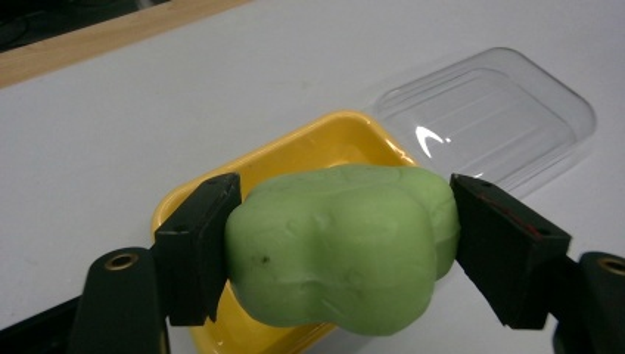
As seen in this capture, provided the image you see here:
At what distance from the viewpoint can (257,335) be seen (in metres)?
0.14

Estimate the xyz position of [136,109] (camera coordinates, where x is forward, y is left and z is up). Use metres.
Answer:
(0.229, 0.128, 0.050)

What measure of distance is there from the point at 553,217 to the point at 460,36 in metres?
0.18

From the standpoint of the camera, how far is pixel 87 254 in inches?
6.84

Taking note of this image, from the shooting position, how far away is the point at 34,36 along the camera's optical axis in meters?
1.24

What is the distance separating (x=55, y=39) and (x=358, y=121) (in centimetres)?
30.2

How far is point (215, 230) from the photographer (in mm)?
74

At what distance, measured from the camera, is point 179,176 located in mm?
201

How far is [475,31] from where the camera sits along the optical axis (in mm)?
286

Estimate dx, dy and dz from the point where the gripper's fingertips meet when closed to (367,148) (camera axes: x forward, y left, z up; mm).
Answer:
(73, -22, 23)

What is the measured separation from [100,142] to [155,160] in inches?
1.69

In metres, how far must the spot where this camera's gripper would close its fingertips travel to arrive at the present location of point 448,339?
0.10

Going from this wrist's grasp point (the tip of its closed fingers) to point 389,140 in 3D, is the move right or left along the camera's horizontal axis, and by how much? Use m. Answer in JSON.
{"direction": "right", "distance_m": 0.032}

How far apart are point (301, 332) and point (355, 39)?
24.0cm

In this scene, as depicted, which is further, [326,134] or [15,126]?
[15,126]

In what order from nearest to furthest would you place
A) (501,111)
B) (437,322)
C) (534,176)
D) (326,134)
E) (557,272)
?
(557,272), (437,322), (326,134), (534,176), (501,111)

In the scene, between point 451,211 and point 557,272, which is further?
point 451,211

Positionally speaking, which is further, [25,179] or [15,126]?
[15,126]

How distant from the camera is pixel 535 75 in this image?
0.842 feet

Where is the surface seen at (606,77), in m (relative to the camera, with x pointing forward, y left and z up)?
(0.258, -0.239, 0.083)

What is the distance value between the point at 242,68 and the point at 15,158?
0.536 ft

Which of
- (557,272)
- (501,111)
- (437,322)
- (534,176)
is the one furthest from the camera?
(501,111)

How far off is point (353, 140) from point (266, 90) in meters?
0.09

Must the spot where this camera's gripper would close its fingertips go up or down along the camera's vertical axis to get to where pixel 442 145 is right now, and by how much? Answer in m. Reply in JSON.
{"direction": "up", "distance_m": 0.028}

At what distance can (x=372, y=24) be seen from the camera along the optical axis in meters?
0.29

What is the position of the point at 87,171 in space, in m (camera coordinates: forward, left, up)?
(0.201, 0.144, 0.004)

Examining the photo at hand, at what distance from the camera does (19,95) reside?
234 millimetres
